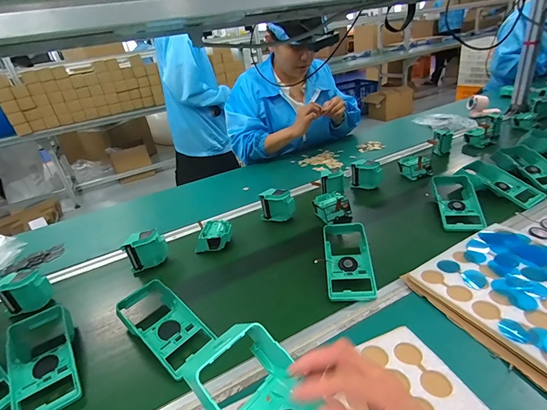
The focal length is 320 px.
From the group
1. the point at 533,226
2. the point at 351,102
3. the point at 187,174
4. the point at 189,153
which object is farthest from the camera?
the point at 187,174

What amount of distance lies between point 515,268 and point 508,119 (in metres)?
1.046

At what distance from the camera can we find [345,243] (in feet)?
2.442

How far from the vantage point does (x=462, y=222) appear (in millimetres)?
724

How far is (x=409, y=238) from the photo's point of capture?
29.61 inches

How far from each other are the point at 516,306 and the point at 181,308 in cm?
52.2

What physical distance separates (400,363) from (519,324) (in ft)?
0.605

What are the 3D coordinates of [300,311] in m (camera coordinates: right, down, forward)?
(0.048, 0.183, 0.553)

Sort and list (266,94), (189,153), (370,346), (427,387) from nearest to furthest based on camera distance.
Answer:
1. (427,387)
2. (370,346)
3. (266,94)
4. (189,153)

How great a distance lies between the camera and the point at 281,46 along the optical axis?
1.103m

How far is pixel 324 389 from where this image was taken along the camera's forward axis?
0.265 metres

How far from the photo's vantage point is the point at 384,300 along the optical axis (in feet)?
1.787

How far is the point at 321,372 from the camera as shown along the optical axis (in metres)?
0.273

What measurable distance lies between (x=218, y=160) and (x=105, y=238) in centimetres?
95.5

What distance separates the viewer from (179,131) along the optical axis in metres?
1.522

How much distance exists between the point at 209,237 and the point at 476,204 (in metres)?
0.613

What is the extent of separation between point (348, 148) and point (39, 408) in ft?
3.666

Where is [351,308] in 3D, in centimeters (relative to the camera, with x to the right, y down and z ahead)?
(13.0, 17.2, 53.3)

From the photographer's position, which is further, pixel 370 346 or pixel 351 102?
pixel 351 102

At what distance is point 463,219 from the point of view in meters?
0.724

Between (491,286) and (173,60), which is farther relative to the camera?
(173,60)

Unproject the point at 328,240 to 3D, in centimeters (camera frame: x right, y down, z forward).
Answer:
(12.1, 7.7, 70.6)

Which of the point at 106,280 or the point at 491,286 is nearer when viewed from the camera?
the point at 491,286
